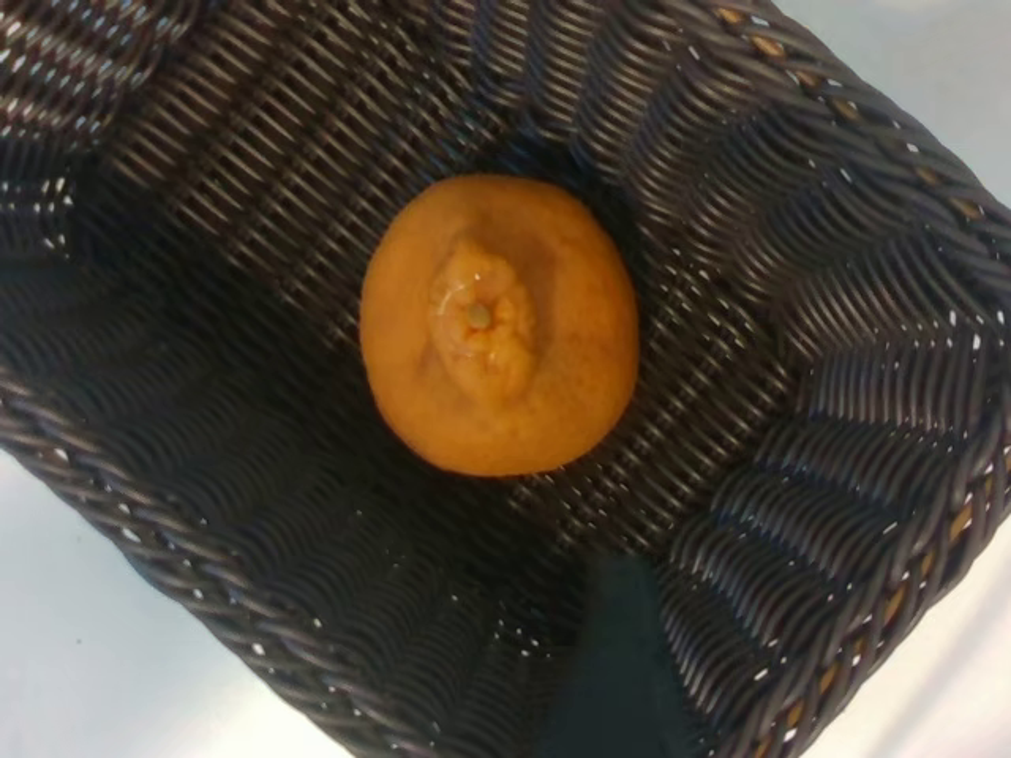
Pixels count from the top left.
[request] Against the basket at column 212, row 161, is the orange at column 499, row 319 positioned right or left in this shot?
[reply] Right.
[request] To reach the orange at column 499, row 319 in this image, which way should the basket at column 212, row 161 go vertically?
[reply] Down.
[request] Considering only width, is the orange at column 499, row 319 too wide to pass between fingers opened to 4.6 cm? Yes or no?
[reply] Yes.
